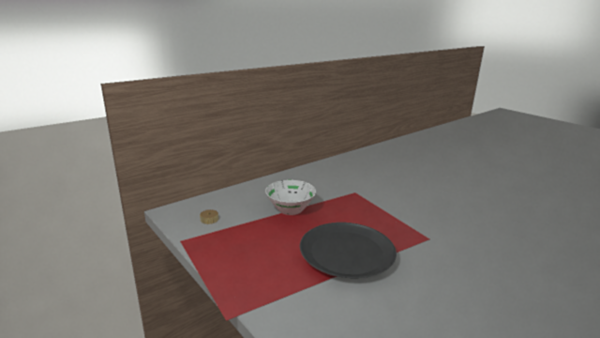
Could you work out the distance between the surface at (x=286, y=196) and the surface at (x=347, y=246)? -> 22 centimetres
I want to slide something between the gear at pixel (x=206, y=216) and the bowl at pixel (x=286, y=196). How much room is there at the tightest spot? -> 11 centimetres
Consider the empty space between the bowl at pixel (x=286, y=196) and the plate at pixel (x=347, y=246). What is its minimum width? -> 6 centimetres
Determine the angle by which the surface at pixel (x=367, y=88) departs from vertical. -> 0°
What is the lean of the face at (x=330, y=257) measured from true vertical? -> 90°
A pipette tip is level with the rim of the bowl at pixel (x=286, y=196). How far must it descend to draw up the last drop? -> 4 centimetres
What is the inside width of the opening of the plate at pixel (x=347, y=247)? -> 17 centimetres
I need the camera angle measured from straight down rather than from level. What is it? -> 67°
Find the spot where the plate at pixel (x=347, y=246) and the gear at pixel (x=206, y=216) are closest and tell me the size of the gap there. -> 19 centimetres
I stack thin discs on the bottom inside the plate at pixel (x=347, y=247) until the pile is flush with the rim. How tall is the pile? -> 1 centimetre
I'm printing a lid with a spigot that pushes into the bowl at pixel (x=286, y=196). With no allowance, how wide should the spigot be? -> 11 centimetres
